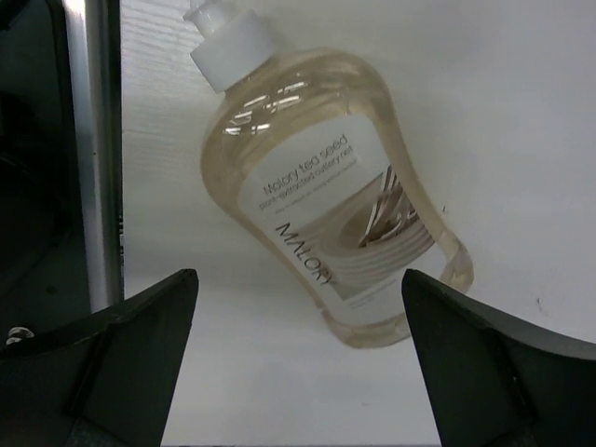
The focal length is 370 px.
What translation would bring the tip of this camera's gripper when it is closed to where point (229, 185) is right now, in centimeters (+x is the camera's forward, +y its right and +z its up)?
(0.3, -2.8, 3.7)

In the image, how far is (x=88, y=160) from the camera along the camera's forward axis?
0.18m

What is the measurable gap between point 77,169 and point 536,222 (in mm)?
272

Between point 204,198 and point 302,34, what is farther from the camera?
point 204,198

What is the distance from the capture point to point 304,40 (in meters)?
0.17

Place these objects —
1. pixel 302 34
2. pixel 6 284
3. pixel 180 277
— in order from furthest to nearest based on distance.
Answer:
pixel 6 284 > pixel 302 34 > pixel 180 277

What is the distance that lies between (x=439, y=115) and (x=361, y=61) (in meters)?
0.07

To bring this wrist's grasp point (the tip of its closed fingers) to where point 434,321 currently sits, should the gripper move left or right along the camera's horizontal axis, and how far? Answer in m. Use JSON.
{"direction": "right", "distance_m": 0.042}

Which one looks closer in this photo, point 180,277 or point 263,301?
point 180,277

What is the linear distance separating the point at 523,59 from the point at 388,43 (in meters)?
0.07

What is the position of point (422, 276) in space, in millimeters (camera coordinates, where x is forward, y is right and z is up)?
(129, 43, -17)

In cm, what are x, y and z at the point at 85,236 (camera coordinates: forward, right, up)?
(20.2, -12.1, -0.5)

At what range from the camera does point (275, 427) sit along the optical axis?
1.005 feet

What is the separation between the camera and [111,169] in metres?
0.19

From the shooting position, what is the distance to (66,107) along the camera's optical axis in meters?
0.17

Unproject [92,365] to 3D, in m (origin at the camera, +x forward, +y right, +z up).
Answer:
(0.076, -0.044, -0.029)

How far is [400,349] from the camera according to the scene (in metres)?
0.28

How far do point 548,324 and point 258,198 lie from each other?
0.863 feet

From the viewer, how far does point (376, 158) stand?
6.01 inches

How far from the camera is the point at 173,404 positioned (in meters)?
0.28

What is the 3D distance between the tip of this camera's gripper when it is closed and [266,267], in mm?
82

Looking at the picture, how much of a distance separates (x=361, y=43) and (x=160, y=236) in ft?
0.49

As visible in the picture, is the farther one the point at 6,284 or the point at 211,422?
the point at 211,422

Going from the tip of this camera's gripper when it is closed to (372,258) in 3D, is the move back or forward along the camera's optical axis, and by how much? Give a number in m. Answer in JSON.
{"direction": "forward", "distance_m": 0.024}

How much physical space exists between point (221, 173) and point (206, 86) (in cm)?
5.3

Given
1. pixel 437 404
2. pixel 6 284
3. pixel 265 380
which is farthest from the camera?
pixel 265 380

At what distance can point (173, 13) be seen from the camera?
0.16 m
